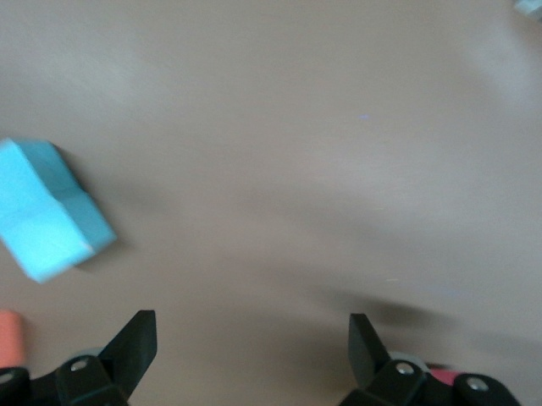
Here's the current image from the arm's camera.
How much does the wrist need to advance for the fingertips to be even with the light blue cube?
13.9 centimetres.
I'm aiming for the light blue cube: left or right from here?
Left.
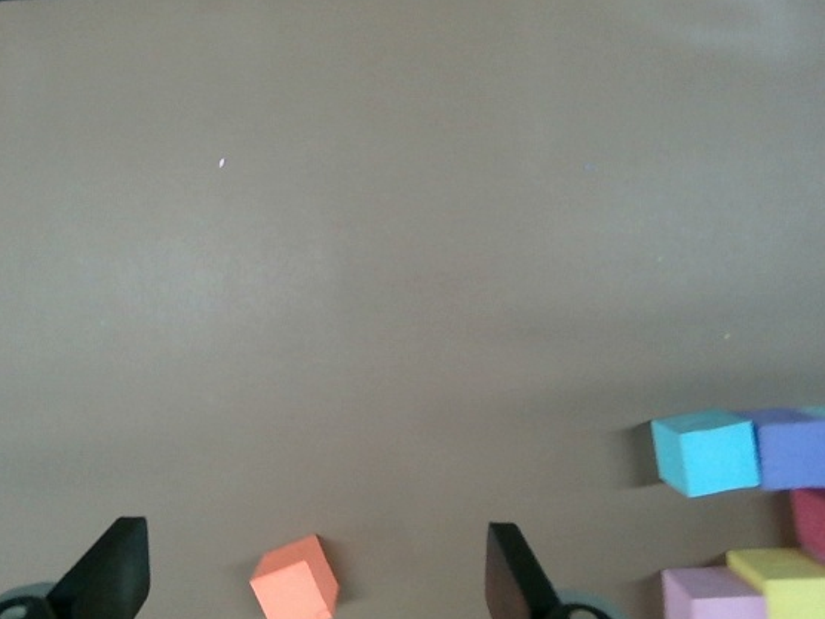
How much does the wrist need to advance for the fingertips to be even with the red block @ [296, 587]?
35.8 centimetres.
I'm aiming for the red block @ [296, 587]: left or right from here?
Left.
